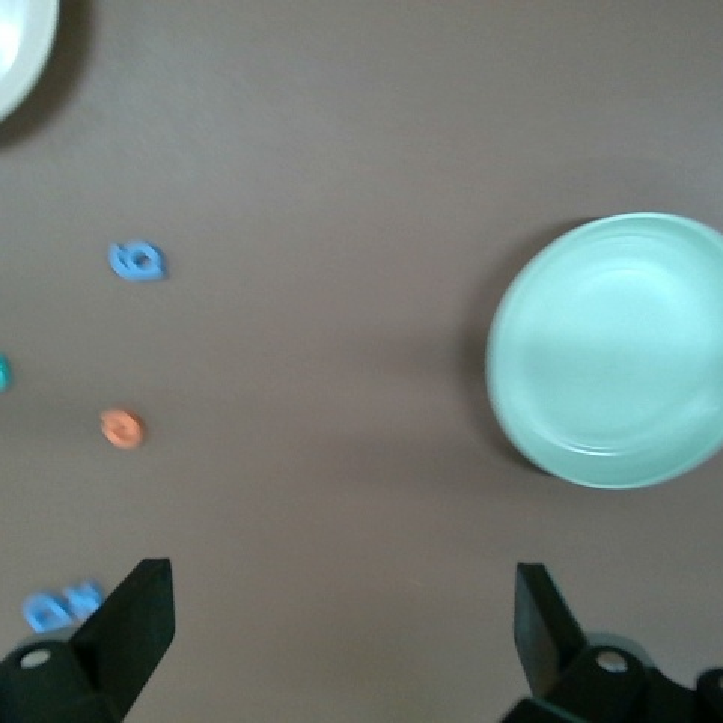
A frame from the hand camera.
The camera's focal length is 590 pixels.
Operator: Should the jaws be shifted right to match up with the green plate seen at (x=631, y=350)?
Robot: yes
Operator: The green plate seen at (x=631, y=350): does the gripper go up or down in its camera picture to point straight at it? Reply in plain English.
Robot: To line up on the green plate seen at (x=631, y=350), the camera view shows the gripper should go up.
Operator: how far ahead along the gripper direction is the green plate seen at (x=631, y=350)
A rough figure will do. Reply in plain English.
Robot: Looking down the gripper's axis, the fingertips are behind the green plate seen at (x=631, y=350) by 27 cm.
